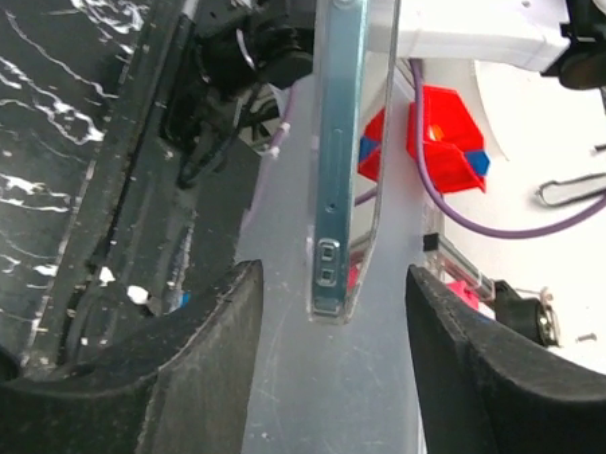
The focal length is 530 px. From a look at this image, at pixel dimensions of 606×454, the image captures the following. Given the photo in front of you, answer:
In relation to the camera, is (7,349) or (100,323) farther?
(100,323)

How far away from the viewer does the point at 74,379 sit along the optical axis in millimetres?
72

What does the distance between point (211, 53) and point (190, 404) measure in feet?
1.417

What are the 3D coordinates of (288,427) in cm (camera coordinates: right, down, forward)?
(-1.3, 18.9, 50.2)

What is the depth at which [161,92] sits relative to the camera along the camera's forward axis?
0.450 m

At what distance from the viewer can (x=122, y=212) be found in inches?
15.88

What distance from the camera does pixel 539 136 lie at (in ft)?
7.861

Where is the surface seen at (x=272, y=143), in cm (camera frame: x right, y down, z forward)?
(-3.2, -8.8, 55.4)

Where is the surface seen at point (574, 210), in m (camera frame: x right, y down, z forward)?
(1.179, -0.073, 2.201)

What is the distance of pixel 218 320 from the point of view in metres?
0.101

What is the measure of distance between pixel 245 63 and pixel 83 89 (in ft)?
0.430

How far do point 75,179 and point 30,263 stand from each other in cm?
6.7

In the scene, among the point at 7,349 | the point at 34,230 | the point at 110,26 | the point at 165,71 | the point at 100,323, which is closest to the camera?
the point at 7,349

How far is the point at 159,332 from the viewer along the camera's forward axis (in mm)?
95

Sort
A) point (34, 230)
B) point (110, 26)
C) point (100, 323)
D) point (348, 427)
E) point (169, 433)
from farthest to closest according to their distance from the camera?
point (348, 427) → point (110, 26) → point (100, 323) → point (34, 230) → point (169, 433)

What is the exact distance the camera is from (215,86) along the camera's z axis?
0.487 meters

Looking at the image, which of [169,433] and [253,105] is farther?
[253,105]

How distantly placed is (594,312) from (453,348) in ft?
3.274

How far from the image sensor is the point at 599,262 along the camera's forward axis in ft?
6.784

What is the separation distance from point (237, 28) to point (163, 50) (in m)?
0.069

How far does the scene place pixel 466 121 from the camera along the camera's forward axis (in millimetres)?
888

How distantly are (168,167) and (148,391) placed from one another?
1.299ft
